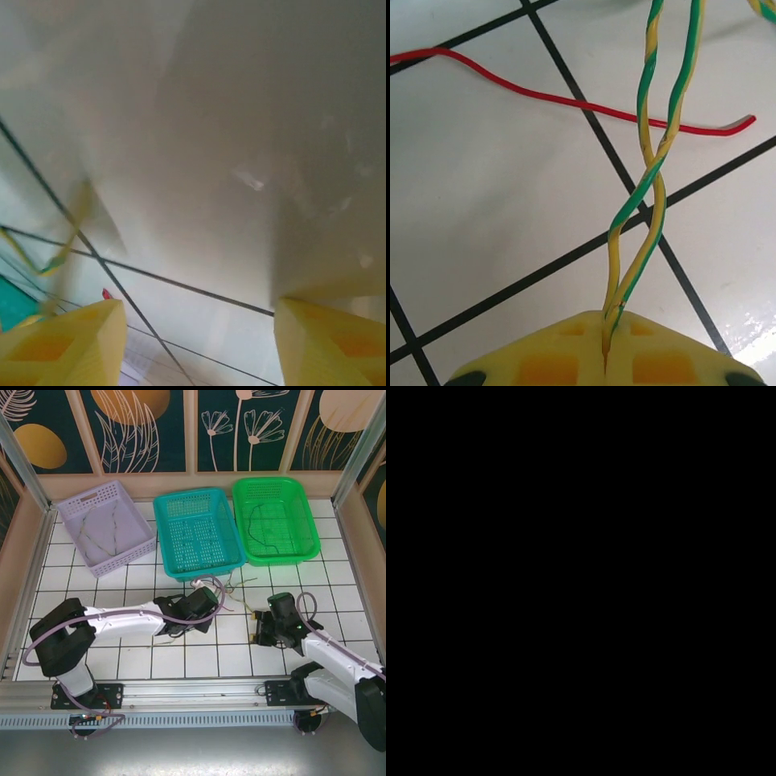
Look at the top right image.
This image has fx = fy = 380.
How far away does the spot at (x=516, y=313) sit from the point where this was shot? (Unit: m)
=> ~0.145 metres
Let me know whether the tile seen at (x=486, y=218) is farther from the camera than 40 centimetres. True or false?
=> false
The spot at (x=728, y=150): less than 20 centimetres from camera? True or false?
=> true
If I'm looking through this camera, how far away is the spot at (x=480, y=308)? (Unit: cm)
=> ~14.5 centimetres
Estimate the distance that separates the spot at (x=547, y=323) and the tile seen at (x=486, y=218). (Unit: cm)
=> ~4.7 centimetres
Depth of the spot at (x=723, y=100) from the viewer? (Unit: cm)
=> ~16.2 centimetres
